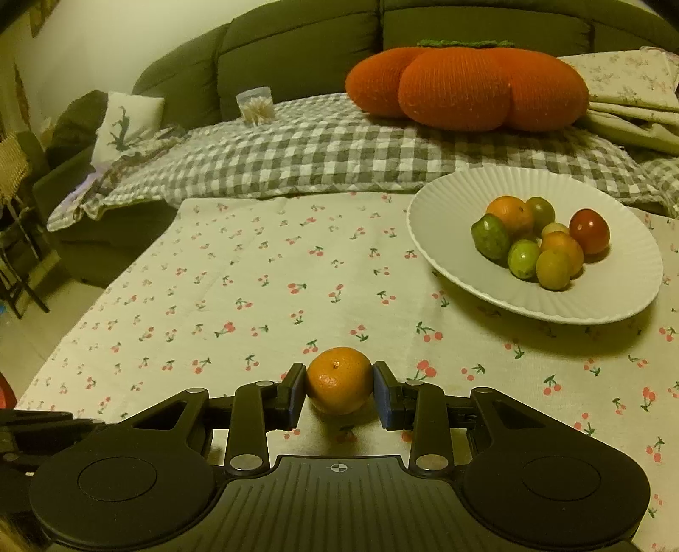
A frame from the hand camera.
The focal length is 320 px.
- Out of the spot at pixel <399, 60> and the spot at pixel <578, 426>, which one is the farther away?
- The spot at pixel <399, 60>.
- From the spot at pixel <179, 156>, how far is the spot at pixel <458, 170>?
- 526mm.
- What's the camera depth reading for the spot at pixel <91, 330>?
- 274mm.
- Length of the straight line joining the spot at pixel <399, 60> and the spot at pixel <279, 175>?
- 215mm.
- Please tell me the depth of the spot at pixel <179, 156> as seen from the camera.
- 536mm.
- I need to know: is the spot at pixel <458, 170> over 510mm from the camera?
- No.
